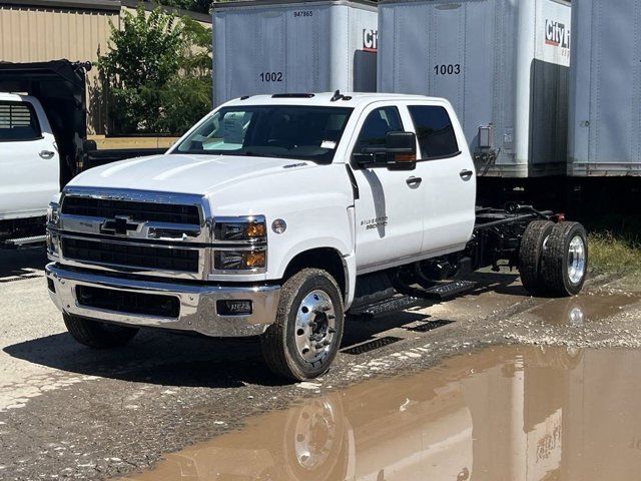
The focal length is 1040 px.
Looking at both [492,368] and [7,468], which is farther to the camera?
[492,368]

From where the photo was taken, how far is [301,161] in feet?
25.9

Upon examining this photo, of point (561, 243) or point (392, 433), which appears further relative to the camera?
point (561, 243)

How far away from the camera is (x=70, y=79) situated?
12.6 meters

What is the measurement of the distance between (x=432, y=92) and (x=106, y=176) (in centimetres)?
679

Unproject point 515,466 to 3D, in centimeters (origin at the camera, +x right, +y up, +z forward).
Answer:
(109, -126, 583)

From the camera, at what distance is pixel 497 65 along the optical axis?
12.9 meters

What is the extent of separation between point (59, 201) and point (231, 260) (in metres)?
1.62

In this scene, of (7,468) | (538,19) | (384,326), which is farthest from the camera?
(538,19)

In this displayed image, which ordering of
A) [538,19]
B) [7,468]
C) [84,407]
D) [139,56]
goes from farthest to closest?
[139,56] → [538,19] → [84,407] → [7,468]

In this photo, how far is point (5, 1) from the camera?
2131cm

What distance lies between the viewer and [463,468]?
5.79 m

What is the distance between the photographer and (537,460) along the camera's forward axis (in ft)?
19.5

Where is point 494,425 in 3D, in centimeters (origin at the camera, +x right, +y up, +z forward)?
(110, -117, 660)

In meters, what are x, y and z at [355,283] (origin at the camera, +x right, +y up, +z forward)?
(0.26, -0.32, 7.95)

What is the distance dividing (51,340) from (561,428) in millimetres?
4406

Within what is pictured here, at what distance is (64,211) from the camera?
7625 mm

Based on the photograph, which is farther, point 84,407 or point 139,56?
point 139,56

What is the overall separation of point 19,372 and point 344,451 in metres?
2.86

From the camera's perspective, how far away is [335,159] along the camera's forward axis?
7965 millimetres

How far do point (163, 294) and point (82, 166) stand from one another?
238 inches

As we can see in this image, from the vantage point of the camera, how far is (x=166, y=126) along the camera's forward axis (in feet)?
77.1

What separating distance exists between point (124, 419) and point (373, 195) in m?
2.73
